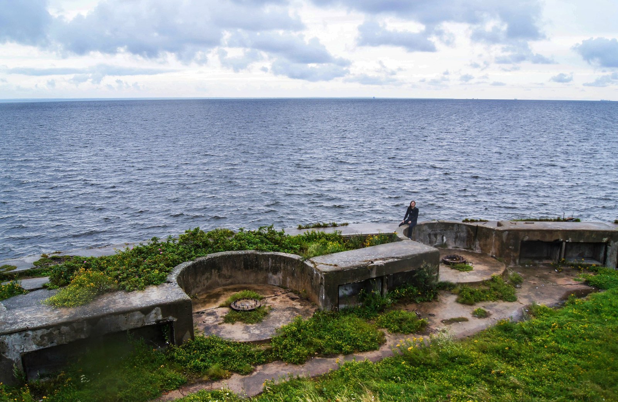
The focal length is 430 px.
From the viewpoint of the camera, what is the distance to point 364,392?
7.89m

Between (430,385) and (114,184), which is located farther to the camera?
(114,184)

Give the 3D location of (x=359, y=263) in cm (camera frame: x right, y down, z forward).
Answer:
(142, 177, 1220)

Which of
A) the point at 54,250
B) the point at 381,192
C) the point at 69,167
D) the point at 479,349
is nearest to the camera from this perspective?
the point at 479,349

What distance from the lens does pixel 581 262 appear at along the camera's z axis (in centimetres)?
1600

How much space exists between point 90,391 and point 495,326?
935 centimetres

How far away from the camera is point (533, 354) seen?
30.6 ft

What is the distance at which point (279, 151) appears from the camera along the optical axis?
210ft

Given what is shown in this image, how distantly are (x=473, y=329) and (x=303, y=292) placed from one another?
4.76 meters

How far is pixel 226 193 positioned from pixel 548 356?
32.9 meters

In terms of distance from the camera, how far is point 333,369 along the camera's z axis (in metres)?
9.31

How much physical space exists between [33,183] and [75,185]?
4505 millimetres

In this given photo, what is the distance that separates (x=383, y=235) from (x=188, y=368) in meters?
8.14

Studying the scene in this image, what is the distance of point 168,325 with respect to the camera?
32.6ft

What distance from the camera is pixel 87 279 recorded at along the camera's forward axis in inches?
398

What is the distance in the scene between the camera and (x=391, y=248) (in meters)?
13.5

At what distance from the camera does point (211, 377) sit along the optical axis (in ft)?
29.6

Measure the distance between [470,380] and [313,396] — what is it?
313cm

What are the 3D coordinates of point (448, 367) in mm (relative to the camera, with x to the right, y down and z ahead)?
(2908, 3475, 9023)

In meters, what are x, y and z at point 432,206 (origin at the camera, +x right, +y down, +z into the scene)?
(10.16, 0.41, 35.66)

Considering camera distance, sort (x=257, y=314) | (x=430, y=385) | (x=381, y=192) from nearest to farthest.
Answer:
(x=430, y=385) → (x=257, y=314) → (x=381, y=192)

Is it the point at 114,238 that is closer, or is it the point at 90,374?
the point at 90,374
